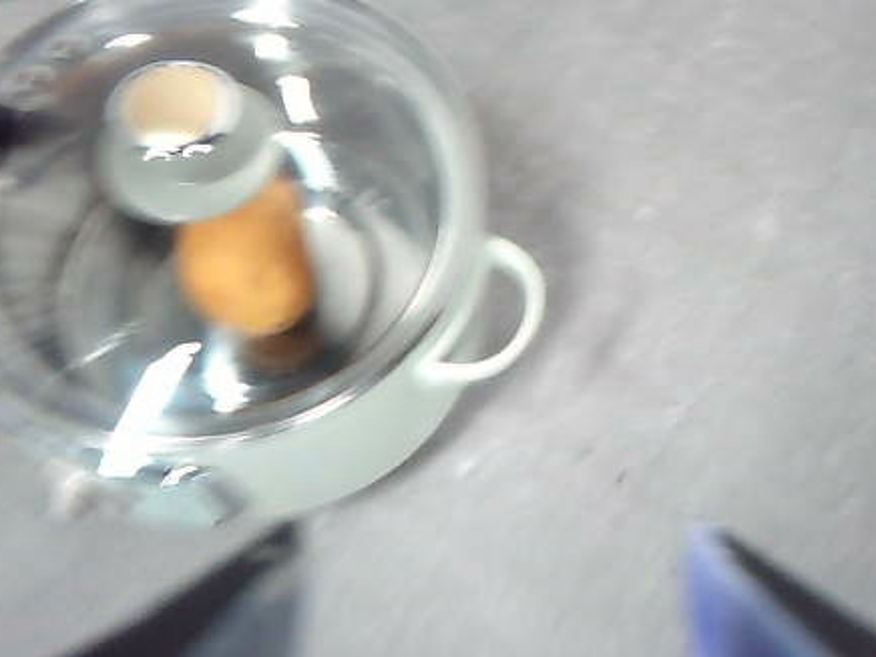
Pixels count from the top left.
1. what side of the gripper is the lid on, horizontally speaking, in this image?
left
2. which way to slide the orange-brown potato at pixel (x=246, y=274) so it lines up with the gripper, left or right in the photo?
right
